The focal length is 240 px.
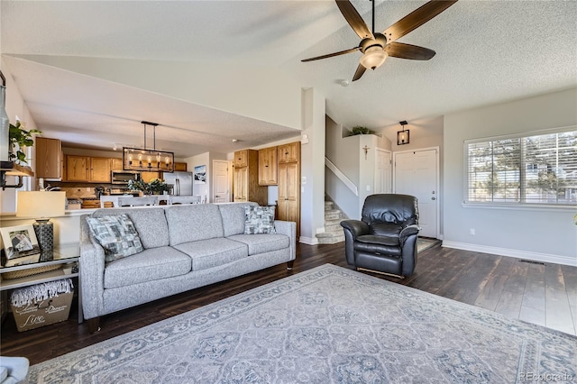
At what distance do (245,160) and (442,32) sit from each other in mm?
4607

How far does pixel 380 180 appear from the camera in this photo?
245 inches

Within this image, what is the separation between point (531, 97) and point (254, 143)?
5483mm

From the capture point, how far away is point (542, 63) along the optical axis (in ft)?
10.8

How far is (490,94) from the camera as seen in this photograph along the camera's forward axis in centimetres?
407

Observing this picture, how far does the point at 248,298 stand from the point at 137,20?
9.43 feet

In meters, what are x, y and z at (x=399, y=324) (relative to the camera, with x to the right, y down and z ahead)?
(0.94, 1.12, 2.07)

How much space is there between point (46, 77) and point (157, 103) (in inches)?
44.1

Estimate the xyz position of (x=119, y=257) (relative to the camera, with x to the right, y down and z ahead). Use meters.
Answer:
(-1.62, 0.63, 2.34)

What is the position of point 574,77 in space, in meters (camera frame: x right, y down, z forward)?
(4.01, -1.61, 3.42)

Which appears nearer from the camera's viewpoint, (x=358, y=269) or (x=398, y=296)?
(x=398, y=296)

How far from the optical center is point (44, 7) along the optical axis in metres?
1.83

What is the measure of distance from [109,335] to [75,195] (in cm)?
717

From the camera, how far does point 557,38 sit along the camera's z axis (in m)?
2.92

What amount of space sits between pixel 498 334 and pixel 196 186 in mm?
8757

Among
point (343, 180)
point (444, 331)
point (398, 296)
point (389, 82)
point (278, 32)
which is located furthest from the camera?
point (343, 180)

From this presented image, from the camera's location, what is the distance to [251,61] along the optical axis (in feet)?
12.9

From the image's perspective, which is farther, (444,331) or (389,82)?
(389,82)

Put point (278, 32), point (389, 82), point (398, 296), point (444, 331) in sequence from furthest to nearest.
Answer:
1. point (389, 82)
2. point (278, 32)
3. point (398, 296)
4. point (444, 331)

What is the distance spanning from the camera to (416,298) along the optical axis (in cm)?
254

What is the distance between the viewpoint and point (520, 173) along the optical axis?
4.11 metres

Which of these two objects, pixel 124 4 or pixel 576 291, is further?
pixel 576 291

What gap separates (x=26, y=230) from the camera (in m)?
2.18
